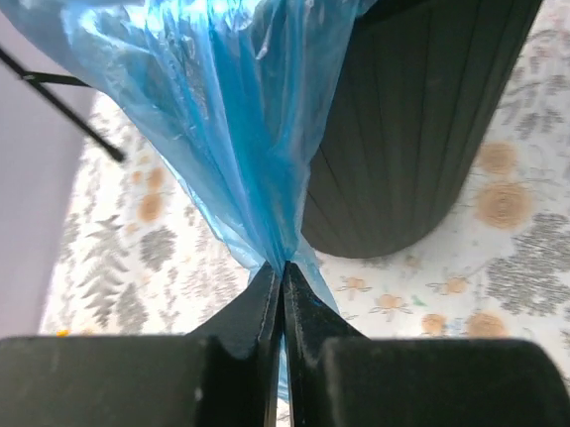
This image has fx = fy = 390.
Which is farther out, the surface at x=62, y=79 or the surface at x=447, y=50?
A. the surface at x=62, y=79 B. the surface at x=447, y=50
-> A
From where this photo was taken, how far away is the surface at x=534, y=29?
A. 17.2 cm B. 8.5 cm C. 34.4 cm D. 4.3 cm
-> C
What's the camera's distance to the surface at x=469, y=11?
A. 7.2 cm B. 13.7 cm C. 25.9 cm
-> B
